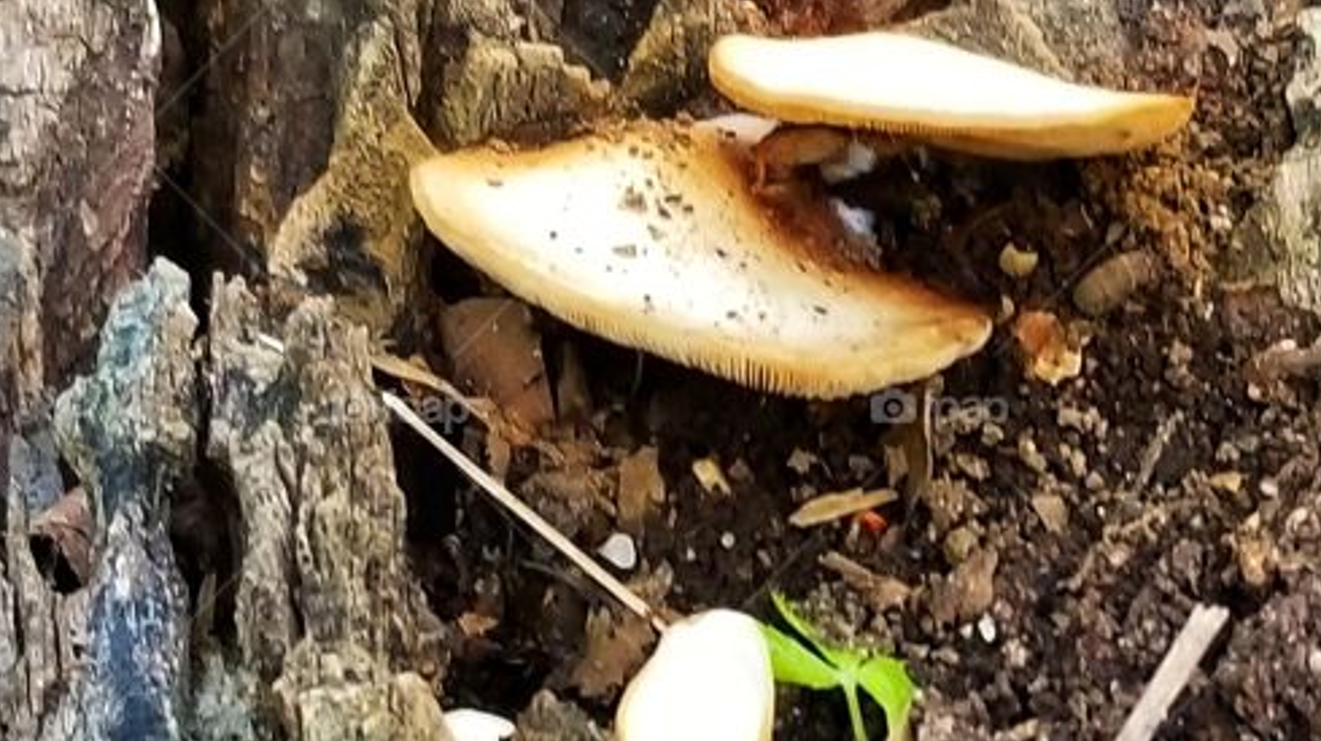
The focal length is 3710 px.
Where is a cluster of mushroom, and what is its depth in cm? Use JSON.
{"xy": [756, 214], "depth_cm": 43.4}
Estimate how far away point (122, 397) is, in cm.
41.4
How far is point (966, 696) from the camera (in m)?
0.411
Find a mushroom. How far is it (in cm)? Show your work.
Location: (691, 262)
Endpoints: (416, 165), (982, 348)
Apparent size = sqrt((982 - 416)**2 + (348 - 165)**2) = 595 px
Physical size ~ 6.8 cm
Distance = focal length * physical size / apparent size = 3710 * 6.8 / 595 = 42.4 cm
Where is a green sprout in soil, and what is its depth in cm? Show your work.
Location: (842, 677)
Endpoints: (766, 621), (909, 734)
Apparent size = sqrt((909 - 766)**2 + (734 - 621)**2) = 182 px
Physical size ~ 1.9 cm
Distance = focal length * physical size / apparent size = 3710 * 1.9 / 182 = 38.7 cm
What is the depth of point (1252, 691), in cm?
39.7
